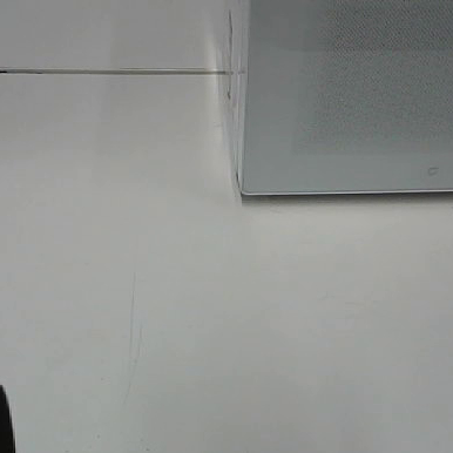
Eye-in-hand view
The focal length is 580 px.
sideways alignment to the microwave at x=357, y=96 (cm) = right: 10
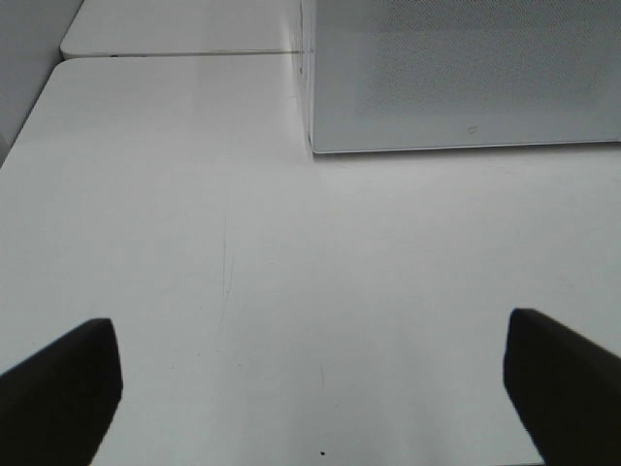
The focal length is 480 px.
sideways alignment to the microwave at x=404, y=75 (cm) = right: 10
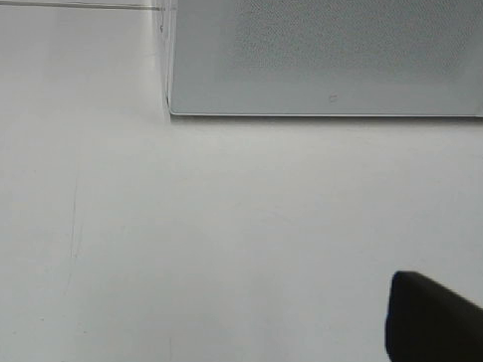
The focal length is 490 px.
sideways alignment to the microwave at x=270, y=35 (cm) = right: 9
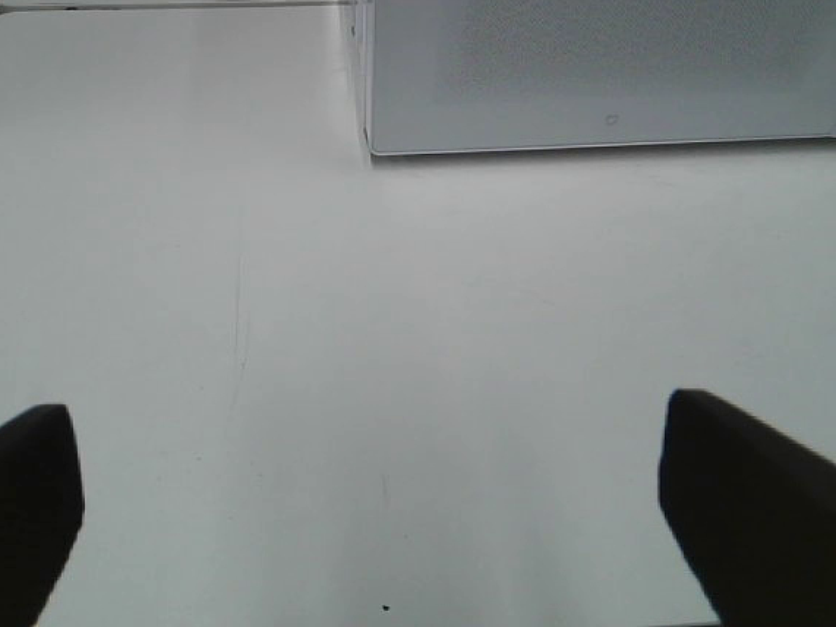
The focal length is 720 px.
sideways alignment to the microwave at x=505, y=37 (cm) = right: 10
